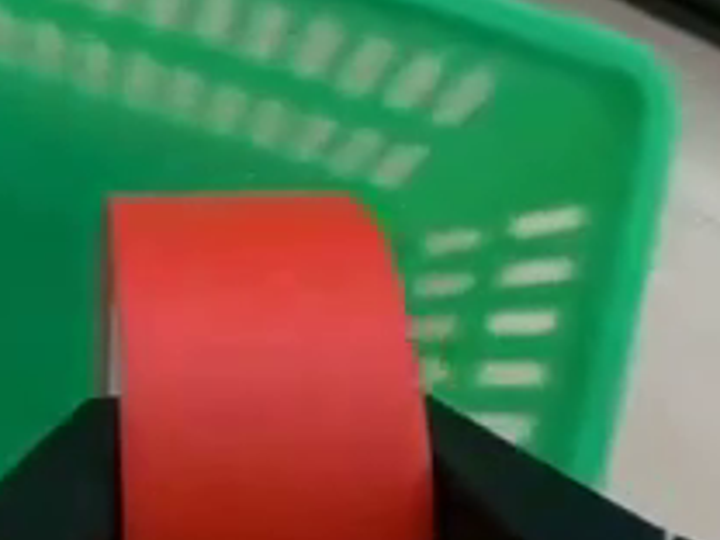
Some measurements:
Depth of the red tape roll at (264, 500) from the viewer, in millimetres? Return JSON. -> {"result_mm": 88}
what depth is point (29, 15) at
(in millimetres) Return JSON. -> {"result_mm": 159}
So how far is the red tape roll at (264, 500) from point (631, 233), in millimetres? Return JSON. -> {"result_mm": 70}
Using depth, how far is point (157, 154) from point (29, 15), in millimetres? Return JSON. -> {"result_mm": 33}
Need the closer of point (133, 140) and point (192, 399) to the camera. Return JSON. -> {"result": "point (192, 399)"}
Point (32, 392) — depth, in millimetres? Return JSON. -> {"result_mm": 171}
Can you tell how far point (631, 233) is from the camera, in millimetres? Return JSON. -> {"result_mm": 141}
